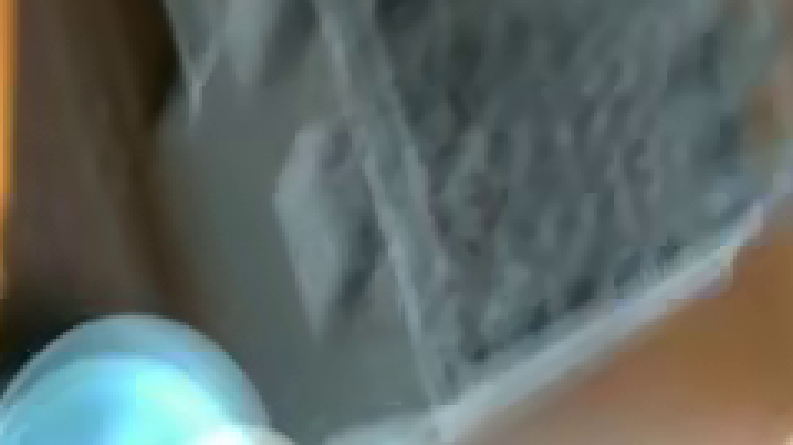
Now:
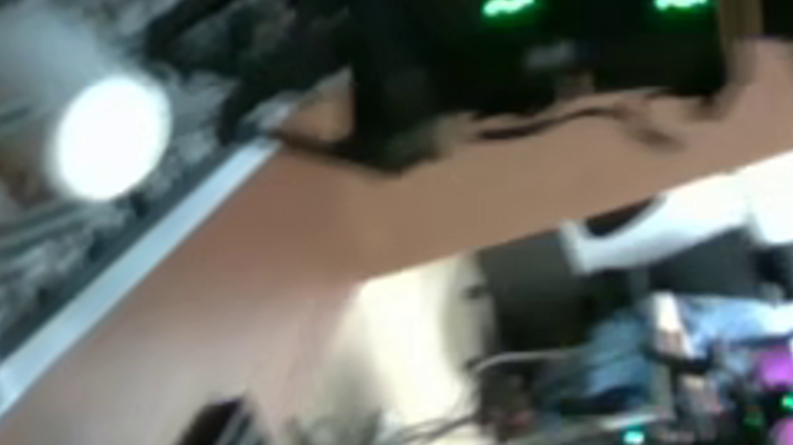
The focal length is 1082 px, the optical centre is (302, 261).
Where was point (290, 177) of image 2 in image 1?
[747, 297]
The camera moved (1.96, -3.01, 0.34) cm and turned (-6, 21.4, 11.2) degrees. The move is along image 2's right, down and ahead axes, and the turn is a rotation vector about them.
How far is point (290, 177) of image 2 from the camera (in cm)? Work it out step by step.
Same point in image 1: (747, 297)
Lens distortion: small
Corrected for the turn = (747, 297) rotated by (6, -21.4, -11.2) degrees = (311, 141)
Shift in y = 141 - 177 = -36 px
Pixels from centre = 141 - 261 = -120 px
Depth = (focal length · move down - pixels from centre · move ahead) / shift = (1082 · (-3.01) - (-120) · 0.34) / (-36) = (-3256.82 - (-40.8)) / (-36) = -3216.02 / (-36) = 89.3 cm
